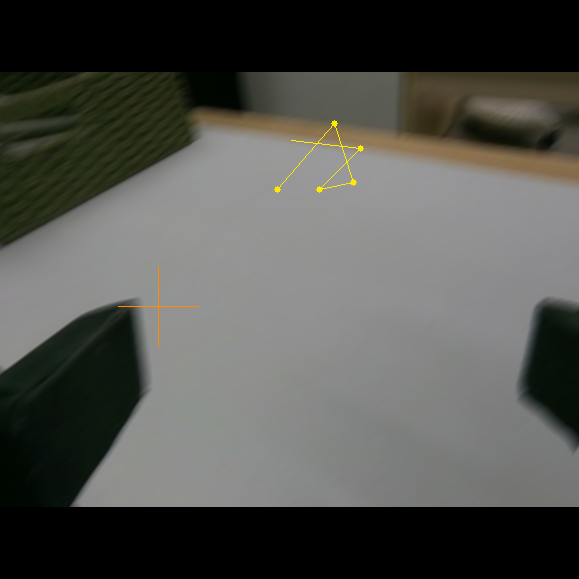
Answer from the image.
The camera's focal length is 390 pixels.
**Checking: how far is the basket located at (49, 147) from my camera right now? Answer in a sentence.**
The camera is 419 millimeters from the basket located at (49, 147).

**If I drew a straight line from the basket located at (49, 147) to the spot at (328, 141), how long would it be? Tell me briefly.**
Somewhere around 318 millimeters.

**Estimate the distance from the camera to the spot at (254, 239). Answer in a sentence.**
It's roughly 357 millimeters from the lens.

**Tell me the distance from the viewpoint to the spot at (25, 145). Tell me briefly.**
Somewhere near 411 millimeters.

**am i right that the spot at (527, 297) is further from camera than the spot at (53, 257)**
nope

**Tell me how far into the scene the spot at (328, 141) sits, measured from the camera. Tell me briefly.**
503 millimeters from the camera.

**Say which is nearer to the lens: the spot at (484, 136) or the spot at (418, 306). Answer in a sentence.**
The spot at (418, 306) is closer.

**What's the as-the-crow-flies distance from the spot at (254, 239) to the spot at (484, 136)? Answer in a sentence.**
That's roughly 1744 millimeters.

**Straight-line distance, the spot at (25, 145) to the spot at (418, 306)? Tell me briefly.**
422 millimeters or so.

